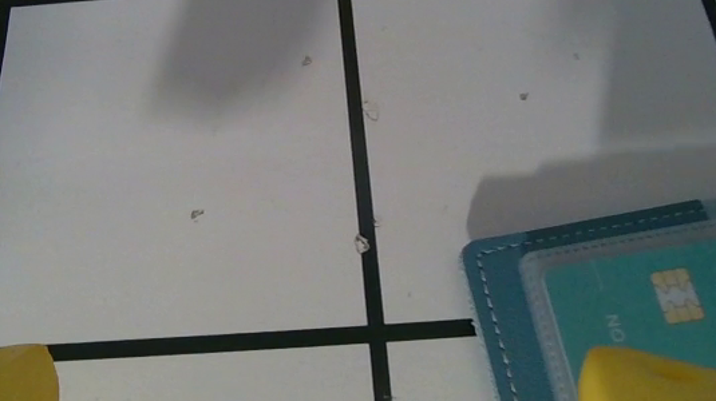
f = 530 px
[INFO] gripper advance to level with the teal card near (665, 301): 2.1cm
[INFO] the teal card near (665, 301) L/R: right
